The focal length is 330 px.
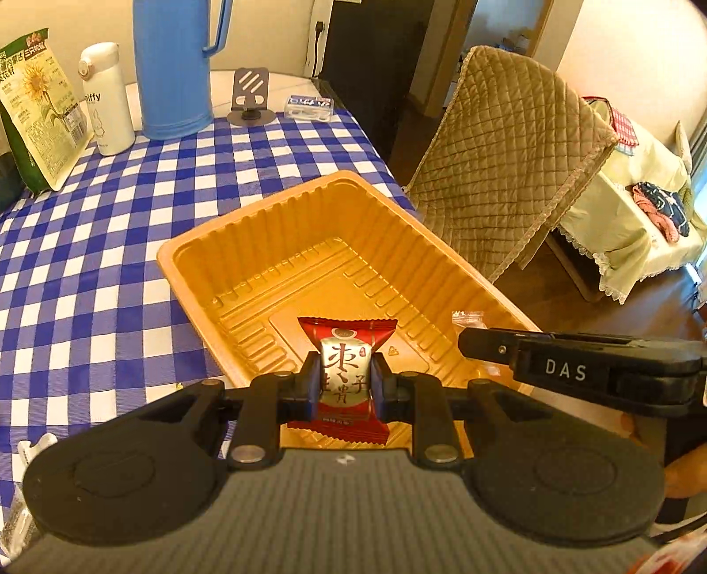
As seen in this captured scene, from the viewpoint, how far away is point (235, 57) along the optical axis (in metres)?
0.932

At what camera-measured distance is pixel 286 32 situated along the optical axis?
0.919 metres

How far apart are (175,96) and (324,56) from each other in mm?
544

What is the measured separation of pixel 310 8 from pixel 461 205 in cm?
86.9

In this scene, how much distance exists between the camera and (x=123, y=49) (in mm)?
735

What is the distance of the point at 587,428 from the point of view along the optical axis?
5.7cm

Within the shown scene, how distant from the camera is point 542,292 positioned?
1.470 m

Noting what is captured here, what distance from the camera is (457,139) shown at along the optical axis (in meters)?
0.779

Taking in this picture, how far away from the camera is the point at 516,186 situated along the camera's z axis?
660 mm

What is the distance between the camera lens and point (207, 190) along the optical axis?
384 mm

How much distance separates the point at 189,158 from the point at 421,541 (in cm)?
50.1

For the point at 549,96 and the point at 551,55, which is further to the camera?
the point at 551,55

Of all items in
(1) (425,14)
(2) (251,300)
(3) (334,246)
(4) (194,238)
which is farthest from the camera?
(1) (425,14)

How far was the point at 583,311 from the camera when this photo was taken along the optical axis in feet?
4.744

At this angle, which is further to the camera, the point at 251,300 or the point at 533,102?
the point at 533,102

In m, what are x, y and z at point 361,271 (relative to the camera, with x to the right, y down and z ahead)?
(0.017, -0.008, 0.342)

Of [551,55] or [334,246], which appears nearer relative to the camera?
[334,246]

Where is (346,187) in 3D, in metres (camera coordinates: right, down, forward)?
(0.001, -0.096, 0.334)

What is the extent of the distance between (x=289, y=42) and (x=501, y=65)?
2.479 feet

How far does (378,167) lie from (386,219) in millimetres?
189

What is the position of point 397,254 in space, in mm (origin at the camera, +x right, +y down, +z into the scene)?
(51, -25, 322)

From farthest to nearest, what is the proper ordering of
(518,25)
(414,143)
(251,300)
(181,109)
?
1. (518,25)
2. (414,143)
3. (181,109)
4. (251,300)

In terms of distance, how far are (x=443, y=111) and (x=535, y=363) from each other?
3.099 metres
